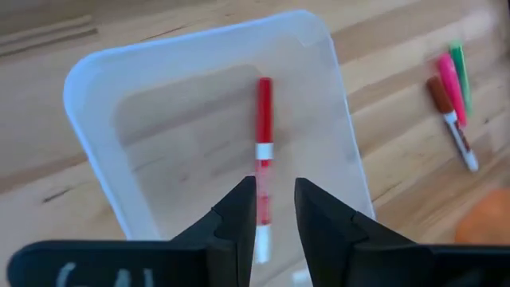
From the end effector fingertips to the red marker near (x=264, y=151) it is 7.5 cm.
